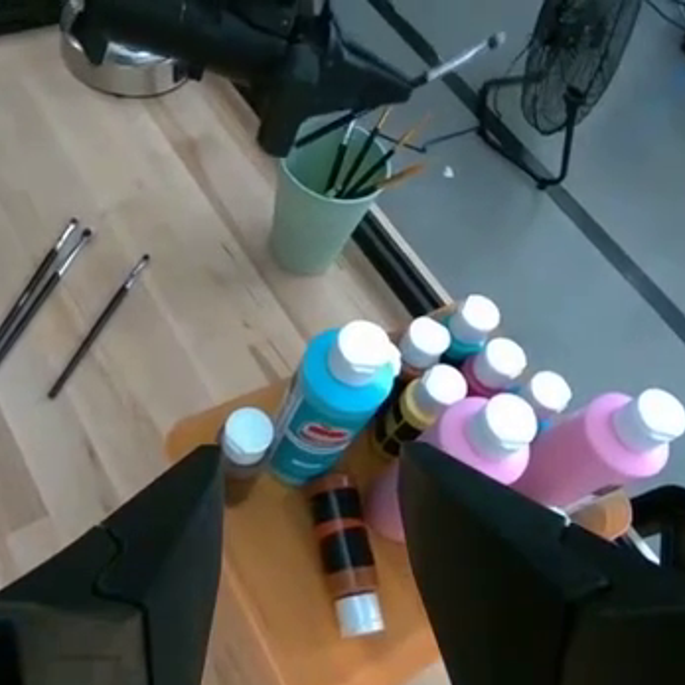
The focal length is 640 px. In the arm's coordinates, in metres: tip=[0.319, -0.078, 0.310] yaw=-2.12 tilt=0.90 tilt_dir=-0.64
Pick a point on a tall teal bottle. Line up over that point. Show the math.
Tall teal bottle: pixel (342, 383)
Spot straight below the gripper: (221, 656)
Gap right in the image ≈ 0.050 m
Gap up in the image ≈ 0.115 m
Image right, in the arm's axes = (cos(yaw), sin(yaw)) = (cos(-2.12), sin(-2.12)) = (-0.522, -0.853)
Image up, in the arm's axes = (-sin(yaw), cos(yaw)) = (0.853, -0.522)
Move = gap right · image right + gap up · image up = 0.050 · (-0.522, -0.853) + 0.115 · (0.853, -0.522) = (0.072, -0.103) m
Target = tip + move = (0.319, -0.078) + (0.072, -0.103) = (0.391, -0.181) m
Length of the move = √(0.072² + (-0.103)²) = 0.126 m
Already lined up (within 0.02 m)? 0.126 ≥ 0.02, so no
